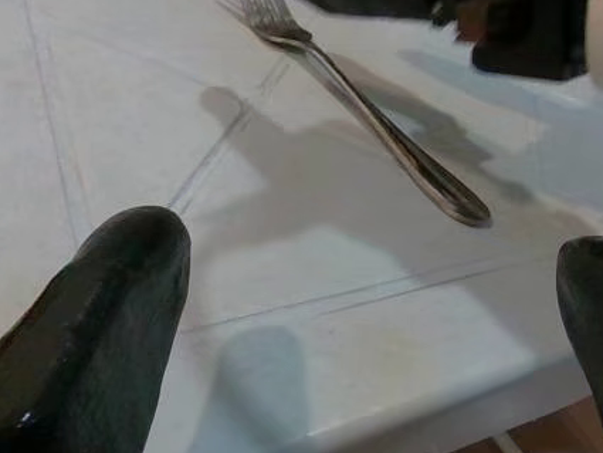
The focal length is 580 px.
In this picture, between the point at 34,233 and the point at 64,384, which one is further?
the point at 34,233

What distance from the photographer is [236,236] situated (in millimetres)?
167

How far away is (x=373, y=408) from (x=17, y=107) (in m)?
0.15

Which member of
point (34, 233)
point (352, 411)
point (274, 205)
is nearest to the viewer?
point (352, 411)

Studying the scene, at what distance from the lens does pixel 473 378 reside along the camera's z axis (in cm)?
14.2

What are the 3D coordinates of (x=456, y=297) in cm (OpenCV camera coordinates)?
(4.4, 2.0, 16.1)

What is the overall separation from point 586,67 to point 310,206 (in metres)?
0.09

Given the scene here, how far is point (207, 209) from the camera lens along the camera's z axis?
0.571ft

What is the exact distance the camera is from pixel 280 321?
147 mm

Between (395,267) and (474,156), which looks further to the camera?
(474,156)

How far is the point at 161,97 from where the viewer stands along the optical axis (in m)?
0.21

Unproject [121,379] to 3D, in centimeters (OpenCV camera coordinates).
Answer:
(-2.2, 1.9, 7.3)

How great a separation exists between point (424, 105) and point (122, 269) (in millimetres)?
187

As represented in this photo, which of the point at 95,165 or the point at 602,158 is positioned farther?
the point at 602,158

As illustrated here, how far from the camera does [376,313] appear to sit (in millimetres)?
153

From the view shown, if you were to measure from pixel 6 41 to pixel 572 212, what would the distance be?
0.23m

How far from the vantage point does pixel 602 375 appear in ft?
0.28

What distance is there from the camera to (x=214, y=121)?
20.9cm

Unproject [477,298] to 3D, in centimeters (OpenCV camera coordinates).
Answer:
(5.0, 2.1, 16.2)

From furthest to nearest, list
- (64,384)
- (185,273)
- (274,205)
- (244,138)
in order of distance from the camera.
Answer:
(244,138)
(274,205)
(185,273)
(64,384)

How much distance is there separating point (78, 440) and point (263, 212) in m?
0.12

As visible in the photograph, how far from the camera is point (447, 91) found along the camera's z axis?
251 mm

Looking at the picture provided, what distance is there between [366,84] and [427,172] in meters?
0.06
